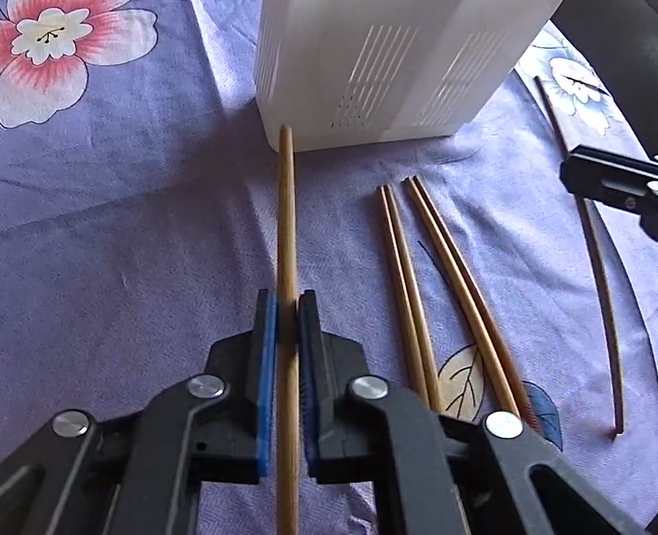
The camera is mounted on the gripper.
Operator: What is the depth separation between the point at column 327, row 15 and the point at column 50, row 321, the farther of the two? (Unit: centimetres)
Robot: 3.0
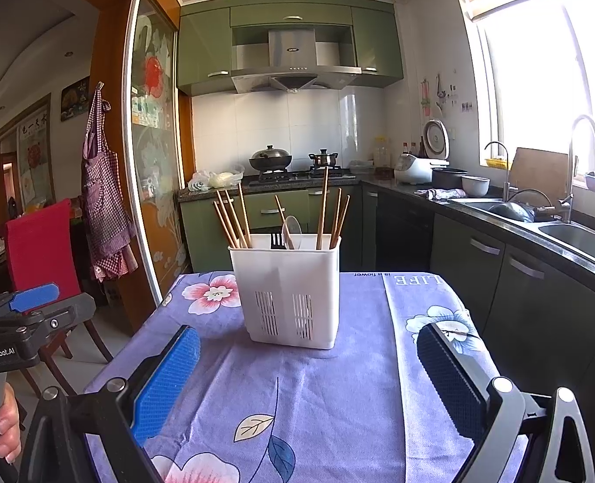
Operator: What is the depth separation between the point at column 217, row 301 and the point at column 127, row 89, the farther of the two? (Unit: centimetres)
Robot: 40.9
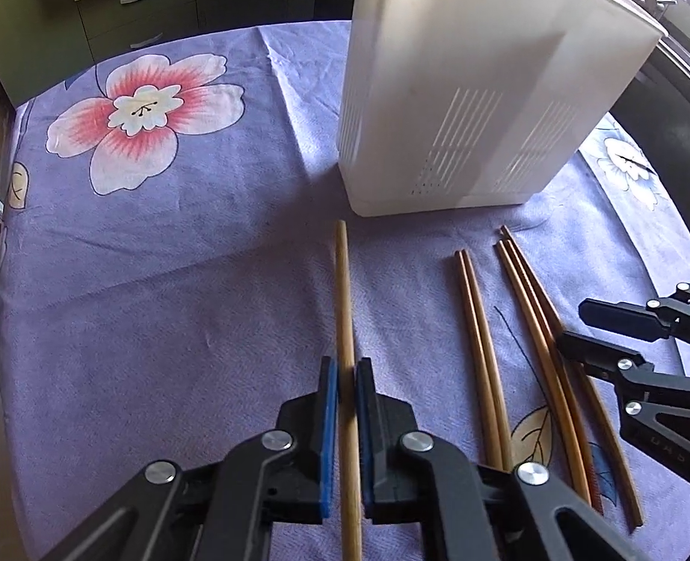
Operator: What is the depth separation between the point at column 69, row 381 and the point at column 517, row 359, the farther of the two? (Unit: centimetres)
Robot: 3.7
